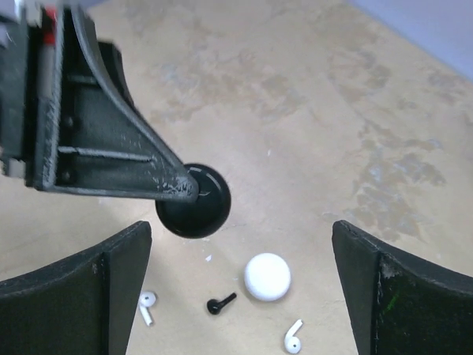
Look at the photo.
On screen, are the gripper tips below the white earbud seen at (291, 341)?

No.

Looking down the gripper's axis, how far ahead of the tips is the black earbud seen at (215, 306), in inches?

Estimated 1.1 in.

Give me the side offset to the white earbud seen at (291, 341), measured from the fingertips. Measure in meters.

About 0.048 m to the right, I think.

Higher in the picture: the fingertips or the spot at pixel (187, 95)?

The spot at pixel (187, 95) is higher in the picture.

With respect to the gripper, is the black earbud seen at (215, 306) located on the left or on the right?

Confirmed: left.

